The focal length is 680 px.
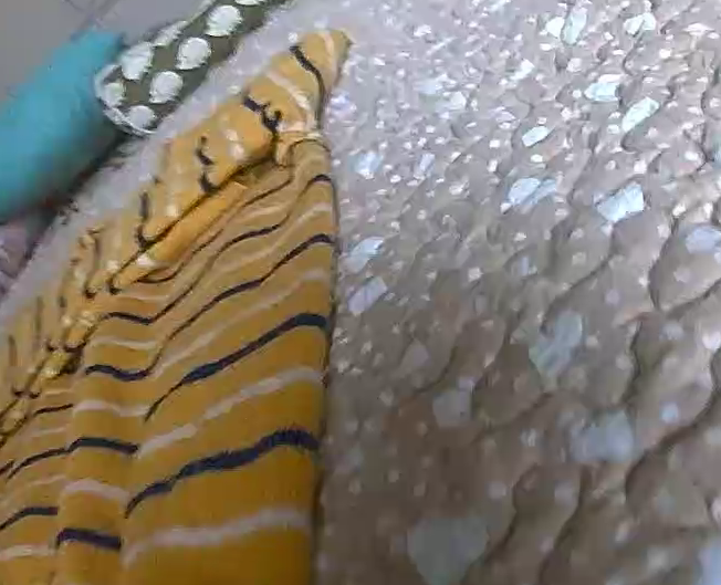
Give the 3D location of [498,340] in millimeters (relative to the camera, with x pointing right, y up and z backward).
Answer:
(33, -10, -159)

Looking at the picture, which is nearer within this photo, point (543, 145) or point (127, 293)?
point (543, 145)

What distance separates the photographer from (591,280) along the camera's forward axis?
0.496 feet

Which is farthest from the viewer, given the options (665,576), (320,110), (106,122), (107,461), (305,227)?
(106,122)

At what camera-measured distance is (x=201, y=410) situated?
194 mm

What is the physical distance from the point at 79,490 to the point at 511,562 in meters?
0.151

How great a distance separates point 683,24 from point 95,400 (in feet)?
0.822

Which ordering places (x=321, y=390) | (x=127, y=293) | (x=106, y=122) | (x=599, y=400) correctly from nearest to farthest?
(x=599, y=400)
(x=321, y=390)
(x=127, y=293)
(x=106, y=122)

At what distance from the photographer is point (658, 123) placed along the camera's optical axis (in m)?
0.173

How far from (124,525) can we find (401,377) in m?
0.091

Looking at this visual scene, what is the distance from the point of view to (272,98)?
0.356 meters

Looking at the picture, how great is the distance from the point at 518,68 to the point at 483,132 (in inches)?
1.61

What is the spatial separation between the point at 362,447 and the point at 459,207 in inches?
3.35

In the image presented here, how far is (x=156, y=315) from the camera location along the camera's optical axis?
0.945ft

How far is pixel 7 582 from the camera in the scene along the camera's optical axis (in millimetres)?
222

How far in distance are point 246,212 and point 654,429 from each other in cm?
22.1

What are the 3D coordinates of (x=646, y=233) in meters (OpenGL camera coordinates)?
(0.066, 0.017, -0.149)

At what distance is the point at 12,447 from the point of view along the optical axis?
1.205 feet

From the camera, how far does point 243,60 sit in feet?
2.238

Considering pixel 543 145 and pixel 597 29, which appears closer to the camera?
pixel 543 145

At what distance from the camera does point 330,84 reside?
1.268 ft

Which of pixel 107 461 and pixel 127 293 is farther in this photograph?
pixel 127 293

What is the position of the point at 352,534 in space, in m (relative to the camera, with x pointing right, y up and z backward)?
(-0.002, -0.055, -0.148)
